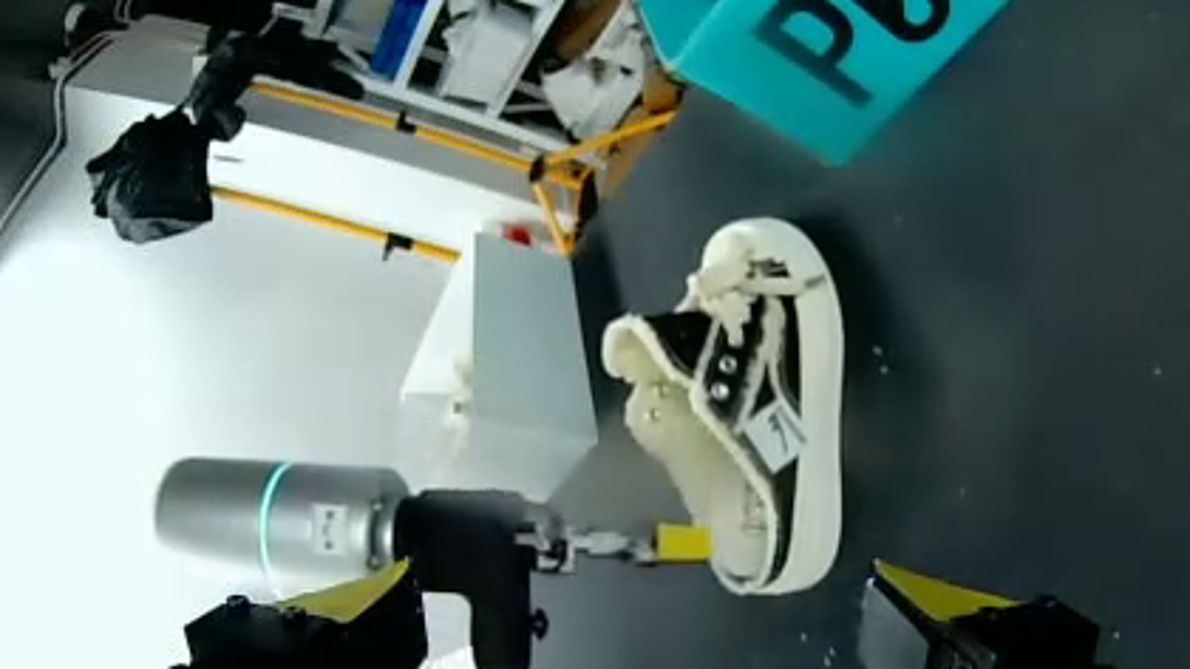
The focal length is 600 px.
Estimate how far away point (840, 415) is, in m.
0.37
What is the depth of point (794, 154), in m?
0.46
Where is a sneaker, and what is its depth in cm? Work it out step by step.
Position in the image: (735, 375)
Edges: (699, 273), (817, 583)
Span in pixels = sqrt((817 - 699)^2 + (583 - 273)^2) = 332 px
True span ≈ 21.0 cm
Distance from the camera = focal length * true span / span in pixels = 600 * 21.0 / 332 = 38.0 cm
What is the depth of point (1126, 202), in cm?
22.1
